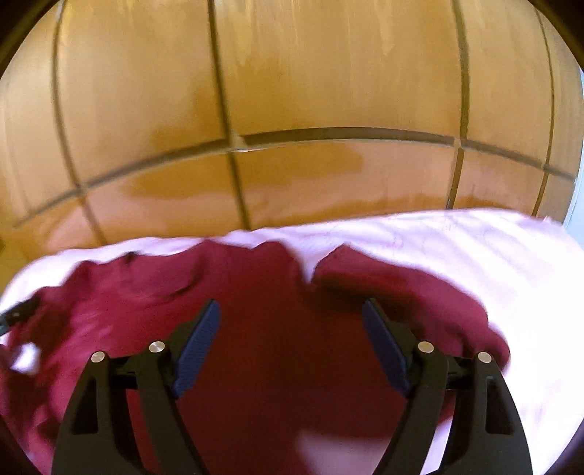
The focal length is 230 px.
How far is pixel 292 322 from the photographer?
0.592 ft

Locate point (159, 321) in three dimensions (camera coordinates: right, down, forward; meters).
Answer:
(-0.136, 0.080, 0.195)

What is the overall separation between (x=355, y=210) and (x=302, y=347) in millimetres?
270

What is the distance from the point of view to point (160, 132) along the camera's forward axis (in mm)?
274

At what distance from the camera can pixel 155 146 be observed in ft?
0.94

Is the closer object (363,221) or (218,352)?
(218,352)

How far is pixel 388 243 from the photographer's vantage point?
0.925 ft

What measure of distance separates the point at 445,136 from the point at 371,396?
1.246 feet

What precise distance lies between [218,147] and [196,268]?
7.08 inches

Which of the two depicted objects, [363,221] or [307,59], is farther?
[363,221]

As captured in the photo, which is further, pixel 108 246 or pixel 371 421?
pixel 108 246

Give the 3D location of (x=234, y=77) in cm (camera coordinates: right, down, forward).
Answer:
(-7.5, -22.3, 23.4)

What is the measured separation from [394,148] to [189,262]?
1.089ft

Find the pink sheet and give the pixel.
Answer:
(493, 256)

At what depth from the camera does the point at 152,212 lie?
0.36 metres

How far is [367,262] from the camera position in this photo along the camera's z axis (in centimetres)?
20.2

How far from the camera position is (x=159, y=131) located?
273 millimetres

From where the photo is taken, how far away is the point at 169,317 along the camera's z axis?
198 mm
